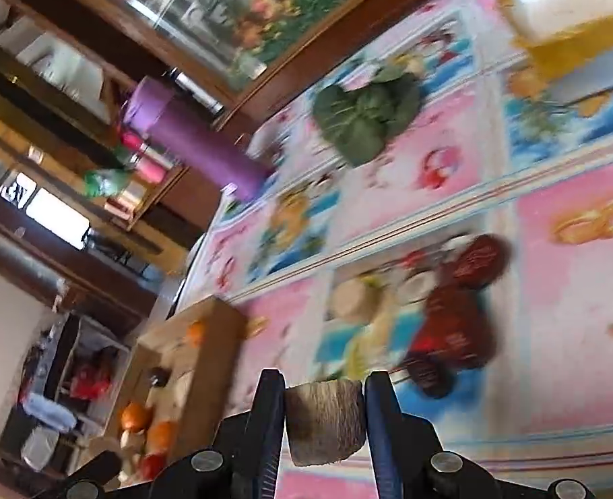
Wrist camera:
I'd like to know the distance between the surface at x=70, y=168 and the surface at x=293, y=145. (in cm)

about 190.6 centimetres

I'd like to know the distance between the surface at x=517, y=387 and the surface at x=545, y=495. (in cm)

about 9.8 centimetres

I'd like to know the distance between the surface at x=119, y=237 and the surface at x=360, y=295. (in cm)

about 243.1 centimetres

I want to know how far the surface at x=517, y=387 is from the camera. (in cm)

about 15.1 centimetres

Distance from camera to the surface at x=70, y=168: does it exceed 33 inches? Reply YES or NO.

YES

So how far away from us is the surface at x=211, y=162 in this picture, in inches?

about 21.1 inches

